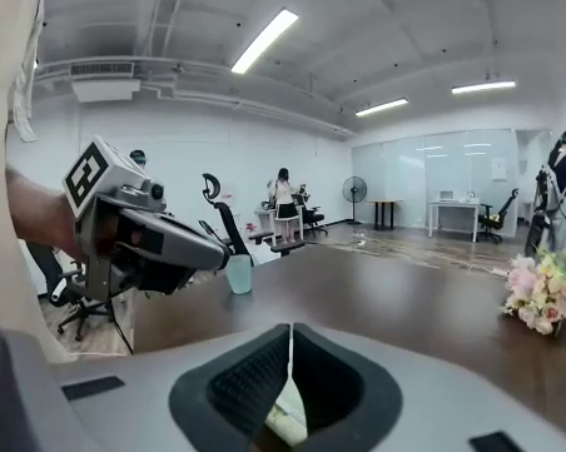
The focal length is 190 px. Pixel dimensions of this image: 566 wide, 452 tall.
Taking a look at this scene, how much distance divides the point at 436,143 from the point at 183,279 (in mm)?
5288

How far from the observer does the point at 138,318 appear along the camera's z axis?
15.81 inches

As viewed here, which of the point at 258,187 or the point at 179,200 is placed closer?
the point at 179,200

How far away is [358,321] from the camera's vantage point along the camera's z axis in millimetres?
354

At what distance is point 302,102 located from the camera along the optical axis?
13.376ft

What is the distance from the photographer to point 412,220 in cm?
417.8

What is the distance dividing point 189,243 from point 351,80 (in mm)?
5180

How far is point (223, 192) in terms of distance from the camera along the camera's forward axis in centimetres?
347.5

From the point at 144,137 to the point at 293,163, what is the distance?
3.11 metres

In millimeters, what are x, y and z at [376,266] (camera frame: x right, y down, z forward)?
(327, 140, 610)

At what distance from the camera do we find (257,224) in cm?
390.6

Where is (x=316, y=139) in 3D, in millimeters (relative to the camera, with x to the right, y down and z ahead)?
(875, -2323, 4773)

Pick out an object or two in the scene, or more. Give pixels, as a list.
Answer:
- pack (284, 420)

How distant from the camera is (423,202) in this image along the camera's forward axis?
3886 millimetres

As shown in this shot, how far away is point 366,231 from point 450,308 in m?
4.45

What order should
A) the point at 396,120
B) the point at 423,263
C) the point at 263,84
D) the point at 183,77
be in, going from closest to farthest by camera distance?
the point at 423,263, the point at 183,77, the point at 263,84, the point at 396,120

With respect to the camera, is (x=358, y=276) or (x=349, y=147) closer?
(x=358, y=276)

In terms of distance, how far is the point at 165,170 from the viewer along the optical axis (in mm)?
2871
